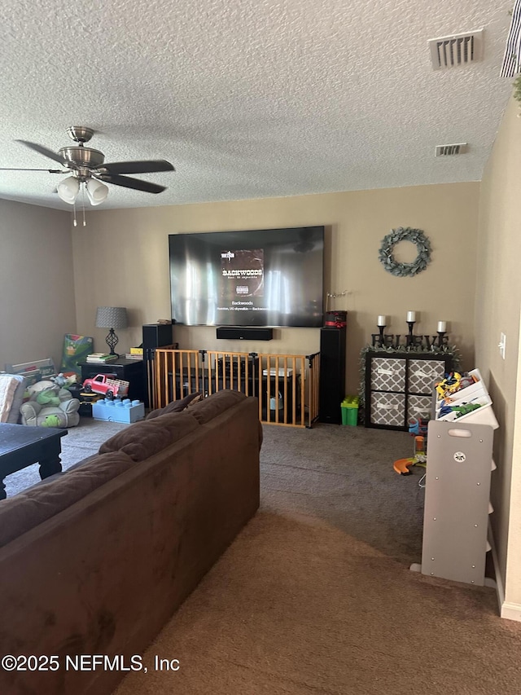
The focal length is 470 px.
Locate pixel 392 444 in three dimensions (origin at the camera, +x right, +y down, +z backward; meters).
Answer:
(1.26, 0.92, -4.45)

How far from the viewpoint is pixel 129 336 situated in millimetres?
6359

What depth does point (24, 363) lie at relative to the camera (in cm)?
574

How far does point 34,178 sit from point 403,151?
10.9 feet

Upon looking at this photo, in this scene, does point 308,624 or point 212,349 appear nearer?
point 308,624

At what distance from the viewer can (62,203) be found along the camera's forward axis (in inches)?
227

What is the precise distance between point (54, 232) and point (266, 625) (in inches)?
221

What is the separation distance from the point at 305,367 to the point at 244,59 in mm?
3652

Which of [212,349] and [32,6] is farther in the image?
[212,349]

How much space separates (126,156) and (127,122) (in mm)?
811

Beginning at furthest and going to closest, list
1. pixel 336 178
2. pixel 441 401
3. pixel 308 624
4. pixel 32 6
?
pixel 336 178 > pixel 441 401 > pixel 308 624 > pixel 32 6

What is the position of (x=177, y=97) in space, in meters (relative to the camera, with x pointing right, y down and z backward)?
(-0.46, -1.38, -2.57)

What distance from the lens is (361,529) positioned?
9.53ft

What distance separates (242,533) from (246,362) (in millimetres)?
2401

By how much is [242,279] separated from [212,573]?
378cm

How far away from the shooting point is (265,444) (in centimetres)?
444

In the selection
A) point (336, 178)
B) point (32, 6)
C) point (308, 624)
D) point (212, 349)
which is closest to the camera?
point (32, 6)

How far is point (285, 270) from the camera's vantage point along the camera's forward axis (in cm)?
544

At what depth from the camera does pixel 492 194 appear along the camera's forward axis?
11.6ft

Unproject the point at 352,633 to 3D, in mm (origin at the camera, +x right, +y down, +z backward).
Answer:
(402, 1242, -2027)

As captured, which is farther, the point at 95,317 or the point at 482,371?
the point at 95,317

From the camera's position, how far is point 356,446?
14.4 feet

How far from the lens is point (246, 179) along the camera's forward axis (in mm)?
4559
